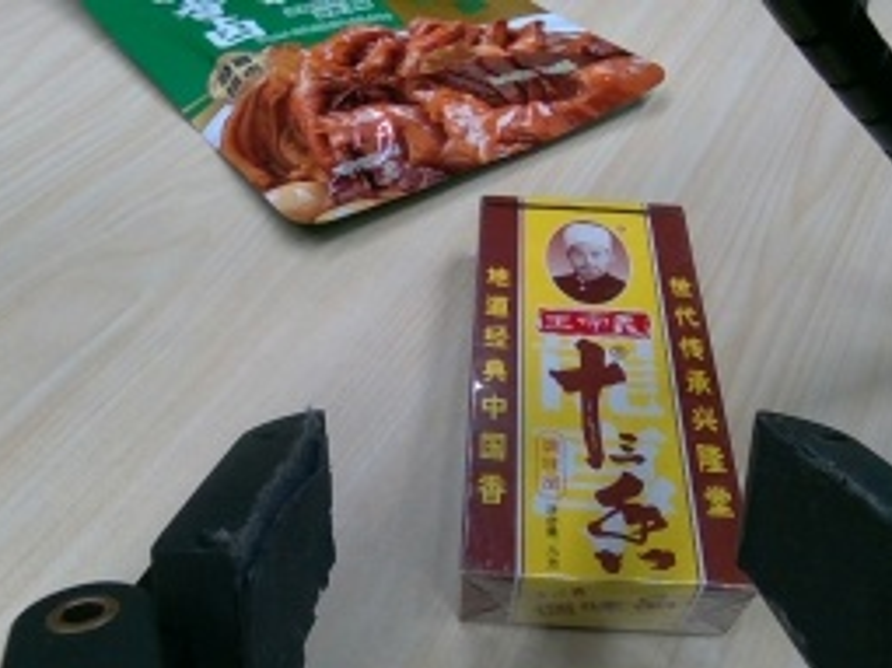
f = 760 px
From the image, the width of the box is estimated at 6cm.
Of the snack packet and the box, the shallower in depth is the box.
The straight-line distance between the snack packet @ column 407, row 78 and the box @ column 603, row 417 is 17cm.
